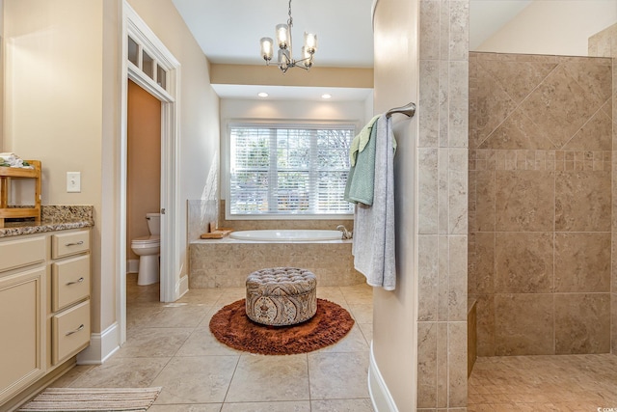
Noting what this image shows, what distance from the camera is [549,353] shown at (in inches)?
70.1

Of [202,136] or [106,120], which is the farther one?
[202,136]

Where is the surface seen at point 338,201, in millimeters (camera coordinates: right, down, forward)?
(495, -79, 4520)

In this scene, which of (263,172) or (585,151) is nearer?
(585,151)

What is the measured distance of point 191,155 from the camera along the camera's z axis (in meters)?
3.16

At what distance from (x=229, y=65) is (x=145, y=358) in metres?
3.56

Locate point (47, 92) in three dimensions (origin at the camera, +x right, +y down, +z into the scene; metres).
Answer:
(-1.59, -0.70, 1.69)

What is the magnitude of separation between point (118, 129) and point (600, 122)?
313 centimetres

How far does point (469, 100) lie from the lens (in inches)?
67.8

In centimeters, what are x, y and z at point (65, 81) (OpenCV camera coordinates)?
(-148, -76, 169)

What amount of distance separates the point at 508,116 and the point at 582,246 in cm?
96

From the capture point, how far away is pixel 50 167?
1.69 meters

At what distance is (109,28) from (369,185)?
6.32 feet

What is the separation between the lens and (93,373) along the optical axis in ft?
5.30

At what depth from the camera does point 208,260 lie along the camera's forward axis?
10.4 ft

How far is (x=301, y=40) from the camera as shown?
129 inches

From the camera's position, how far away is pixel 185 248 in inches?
119

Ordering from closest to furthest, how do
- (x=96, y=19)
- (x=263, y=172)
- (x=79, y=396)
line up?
(x=79, y=396), (x=96, y=19), (x=263, y=172)

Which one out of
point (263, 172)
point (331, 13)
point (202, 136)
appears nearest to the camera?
point (331, 13)

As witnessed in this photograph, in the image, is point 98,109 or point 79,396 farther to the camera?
point 98,109

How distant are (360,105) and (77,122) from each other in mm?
3771

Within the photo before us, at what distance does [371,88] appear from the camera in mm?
3973

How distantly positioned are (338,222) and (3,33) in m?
3.84
